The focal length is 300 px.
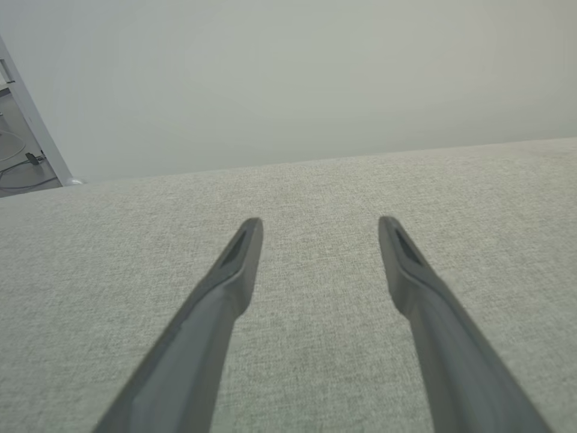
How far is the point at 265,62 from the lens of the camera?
0.451m

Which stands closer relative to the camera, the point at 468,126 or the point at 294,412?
the point at 294,412

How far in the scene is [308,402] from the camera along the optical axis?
0.122 m

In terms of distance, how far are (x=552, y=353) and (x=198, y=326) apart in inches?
6.17

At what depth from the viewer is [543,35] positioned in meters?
0.428

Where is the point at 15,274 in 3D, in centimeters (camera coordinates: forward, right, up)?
(20.1, -18.2, -3.9)

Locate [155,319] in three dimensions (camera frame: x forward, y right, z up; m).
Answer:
(0.162, -0.071, -0.055)

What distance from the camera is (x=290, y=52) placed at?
44.3 cm

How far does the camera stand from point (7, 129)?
165.7cm

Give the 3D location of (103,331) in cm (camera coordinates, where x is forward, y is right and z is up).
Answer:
(15.9, -9.6, -6.0)

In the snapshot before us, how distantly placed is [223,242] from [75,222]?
0.445 ft

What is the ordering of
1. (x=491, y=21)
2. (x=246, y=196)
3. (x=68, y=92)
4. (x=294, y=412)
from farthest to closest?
(x=68, y=92) > (x=491, y=21) > (x=246, y=196) > (x=294, y=412)

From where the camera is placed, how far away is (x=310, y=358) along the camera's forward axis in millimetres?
136

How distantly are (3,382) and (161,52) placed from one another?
449 mm

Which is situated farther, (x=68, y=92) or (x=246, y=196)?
(x=68, y=92)

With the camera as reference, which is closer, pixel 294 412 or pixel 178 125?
pixel 294 412

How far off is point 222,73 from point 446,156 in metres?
0.355

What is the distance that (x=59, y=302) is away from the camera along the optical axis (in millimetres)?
178

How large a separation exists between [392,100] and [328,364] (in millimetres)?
478

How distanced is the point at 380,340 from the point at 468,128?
0.539 m

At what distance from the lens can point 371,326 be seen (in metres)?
0.145

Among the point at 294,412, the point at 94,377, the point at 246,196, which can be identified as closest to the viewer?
the point at 294,412

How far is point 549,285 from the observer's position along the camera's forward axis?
5.99 inches
